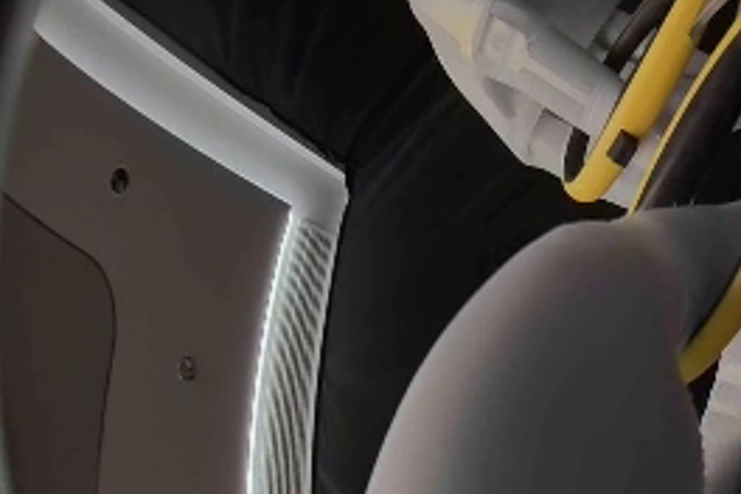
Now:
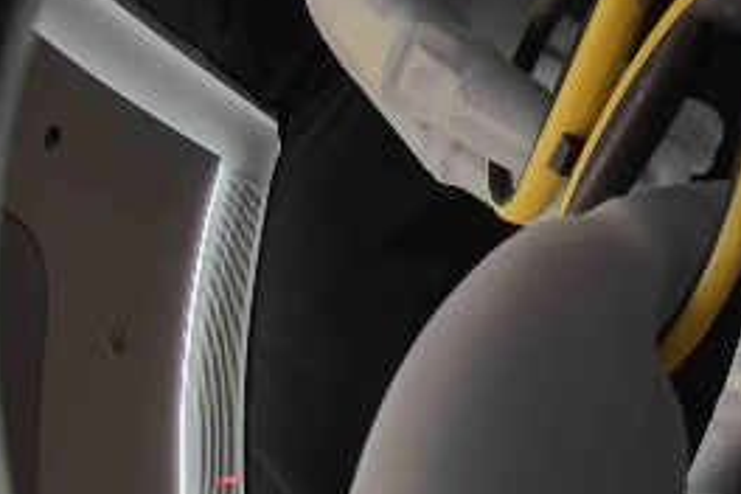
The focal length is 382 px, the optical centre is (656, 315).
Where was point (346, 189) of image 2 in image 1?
[411, 234]
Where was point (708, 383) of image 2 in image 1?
out of view
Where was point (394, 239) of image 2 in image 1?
[458, 278]
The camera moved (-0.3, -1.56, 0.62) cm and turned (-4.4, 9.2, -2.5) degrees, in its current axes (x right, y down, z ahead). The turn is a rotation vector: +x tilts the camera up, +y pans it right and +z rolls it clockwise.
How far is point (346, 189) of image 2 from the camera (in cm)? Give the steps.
In image 1: (411, 234)
Lens distortion: too large to triangulate
Depth by eye ≈ 69.5 cm
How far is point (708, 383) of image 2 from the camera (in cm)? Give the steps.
In image 1: out of view, so can't triangulate
Depth by eye ≈ 41.0 cm
